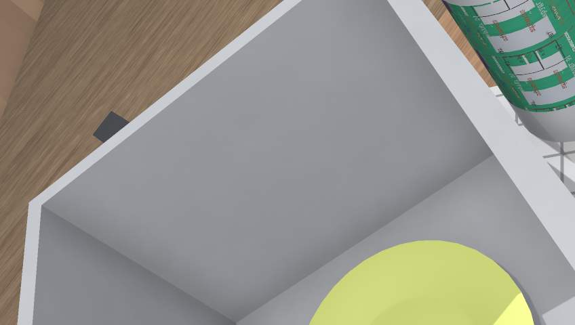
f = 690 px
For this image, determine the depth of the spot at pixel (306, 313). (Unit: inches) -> 23 inches.
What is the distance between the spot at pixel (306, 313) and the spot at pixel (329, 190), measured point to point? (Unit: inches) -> 4 inches.
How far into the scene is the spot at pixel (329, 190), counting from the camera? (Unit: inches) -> 21 inches.
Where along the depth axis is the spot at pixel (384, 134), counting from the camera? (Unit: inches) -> 20 inches.
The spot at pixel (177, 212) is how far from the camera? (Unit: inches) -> 20 inches.
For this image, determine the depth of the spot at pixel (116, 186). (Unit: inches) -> 19 inches.
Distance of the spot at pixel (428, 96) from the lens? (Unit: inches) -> 19 inches.
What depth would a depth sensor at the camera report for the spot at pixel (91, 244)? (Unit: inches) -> 20 inches.
